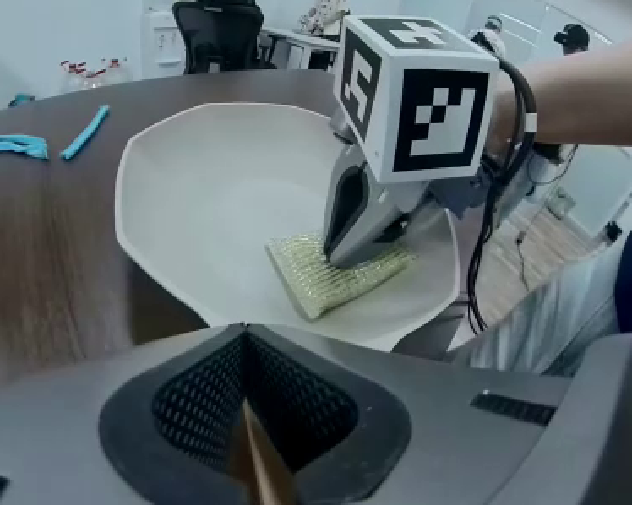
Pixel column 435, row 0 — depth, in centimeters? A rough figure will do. 323
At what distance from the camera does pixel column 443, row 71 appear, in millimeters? 97
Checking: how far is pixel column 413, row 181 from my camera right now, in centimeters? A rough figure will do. 15
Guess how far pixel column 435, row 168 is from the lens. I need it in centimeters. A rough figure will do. 13
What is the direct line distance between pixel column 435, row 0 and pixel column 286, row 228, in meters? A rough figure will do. 5.66
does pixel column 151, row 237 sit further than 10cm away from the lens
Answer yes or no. yes
